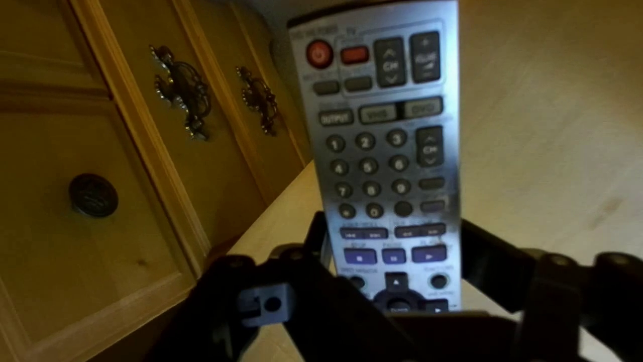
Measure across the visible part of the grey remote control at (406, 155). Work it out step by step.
True span ≈ 5.1 cm
Endpoints: (314, 157), (459, 155)
Span in pixels = √((459 - 314)² + (157 - 155)²) = 145 px
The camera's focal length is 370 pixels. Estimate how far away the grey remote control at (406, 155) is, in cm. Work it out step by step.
Depth = focal length · true span / span in pixels = 370 · 5.1 / 145 = 13.0 cm
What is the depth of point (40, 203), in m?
0.232
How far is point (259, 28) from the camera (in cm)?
62.6
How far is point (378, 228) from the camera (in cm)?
14.3
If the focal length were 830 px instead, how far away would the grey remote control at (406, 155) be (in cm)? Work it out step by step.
Depth = focal length · true span / span in pixels = 830 · 5.1 / 145 = 29.2 cm
